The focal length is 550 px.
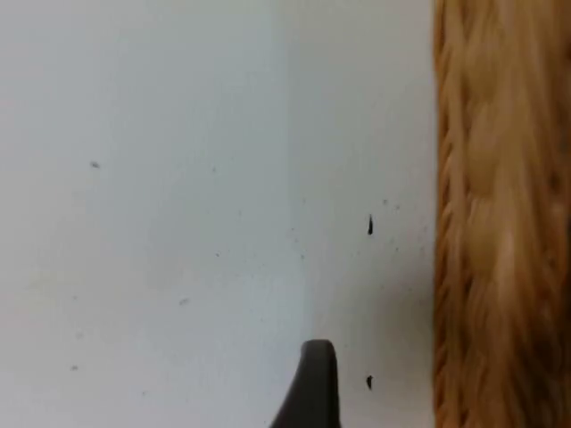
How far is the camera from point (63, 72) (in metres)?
0.145

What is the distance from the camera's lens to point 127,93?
152mm

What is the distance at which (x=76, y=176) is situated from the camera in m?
0.150

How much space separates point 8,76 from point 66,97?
14 millimetres

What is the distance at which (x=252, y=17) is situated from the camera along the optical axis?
0.529 feet

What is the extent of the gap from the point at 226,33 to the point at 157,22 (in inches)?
0.76

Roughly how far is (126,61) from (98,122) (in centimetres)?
1.8

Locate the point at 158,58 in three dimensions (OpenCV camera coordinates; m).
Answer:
(-0.036, -0.046, 0.154)

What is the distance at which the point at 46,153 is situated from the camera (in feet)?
0.481

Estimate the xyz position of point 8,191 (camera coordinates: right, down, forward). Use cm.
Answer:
(-7.3, -0.8, 14.5)

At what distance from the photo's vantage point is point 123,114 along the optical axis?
0.152m

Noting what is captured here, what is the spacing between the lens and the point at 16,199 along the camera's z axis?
14.5 cm

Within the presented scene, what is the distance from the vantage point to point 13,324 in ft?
0.482

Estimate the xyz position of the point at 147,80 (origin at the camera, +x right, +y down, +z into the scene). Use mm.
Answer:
(-39, -40, 154)

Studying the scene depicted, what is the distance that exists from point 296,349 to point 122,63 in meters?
0.103

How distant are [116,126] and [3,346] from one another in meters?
0.066

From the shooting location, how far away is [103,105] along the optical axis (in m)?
0.150
